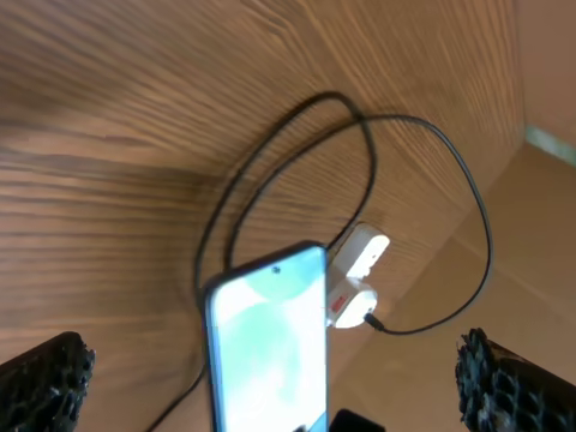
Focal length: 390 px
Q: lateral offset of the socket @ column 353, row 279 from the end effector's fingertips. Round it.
0.08 meters to the right

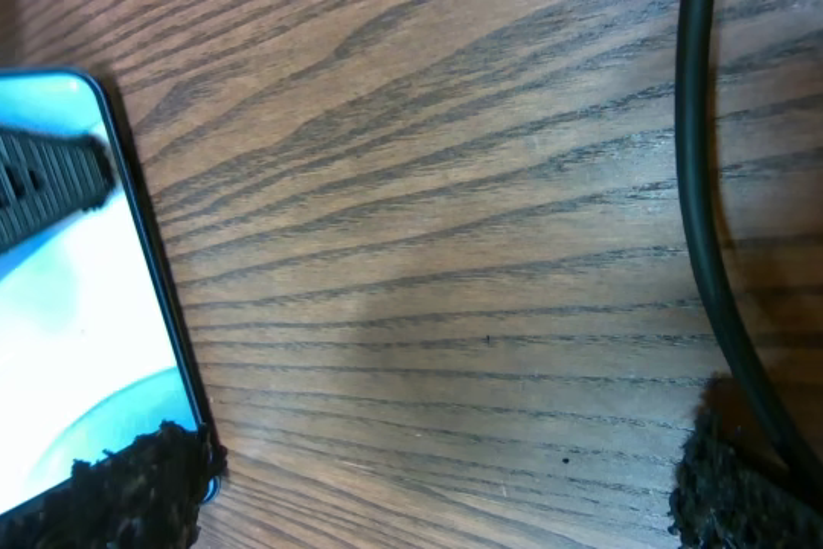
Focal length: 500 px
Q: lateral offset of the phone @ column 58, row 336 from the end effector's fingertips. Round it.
0.13 meters to the left

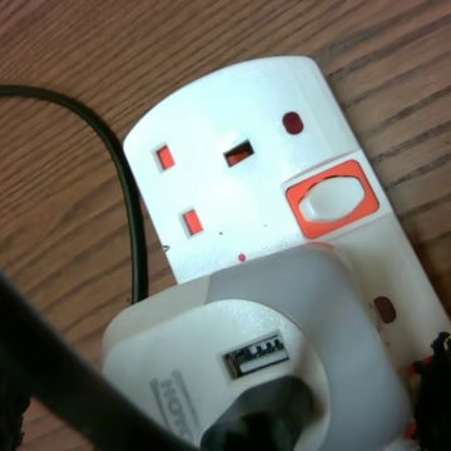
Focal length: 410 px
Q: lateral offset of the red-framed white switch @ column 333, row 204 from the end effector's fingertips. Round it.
0.03 meters to the right

